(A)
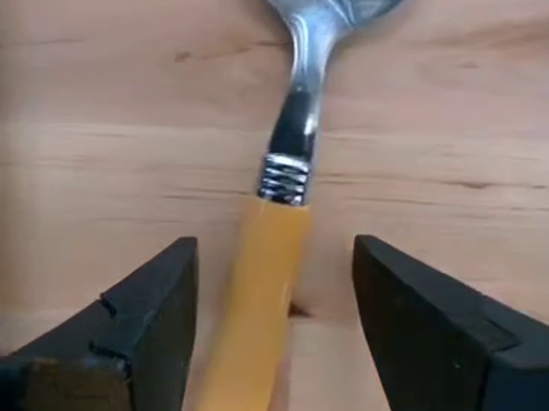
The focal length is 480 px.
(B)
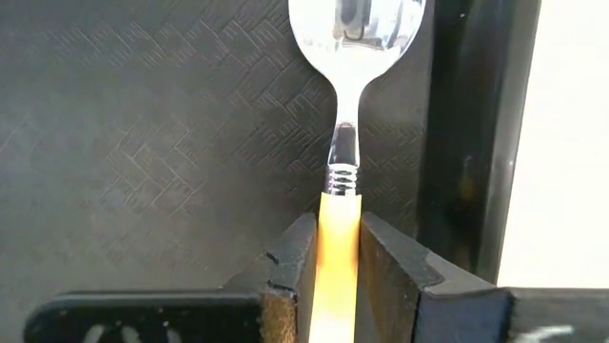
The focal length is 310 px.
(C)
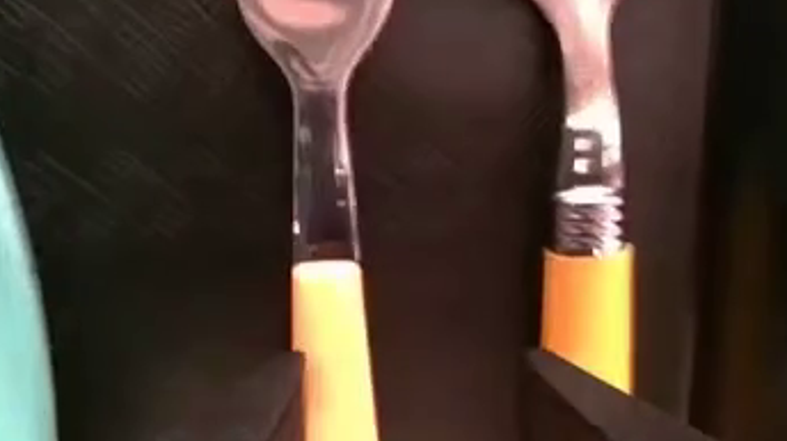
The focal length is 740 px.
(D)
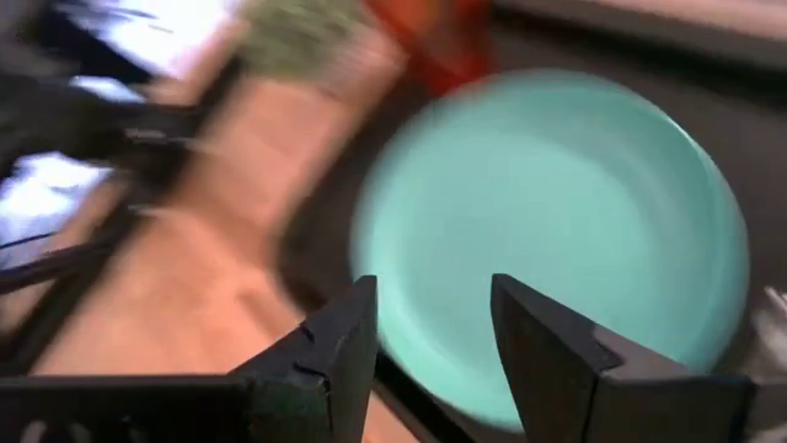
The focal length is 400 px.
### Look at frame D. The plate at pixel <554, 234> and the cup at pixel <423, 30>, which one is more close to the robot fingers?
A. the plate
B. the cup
A

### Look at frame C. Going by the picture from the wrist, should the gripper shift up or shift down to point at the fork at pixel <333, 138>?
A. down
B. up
B

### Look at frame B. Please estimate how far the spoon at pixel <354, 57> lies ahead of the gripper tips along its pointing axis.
0.009 metres

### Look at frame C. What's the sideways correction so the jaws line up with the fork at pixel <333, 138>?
left: 0.013 metres

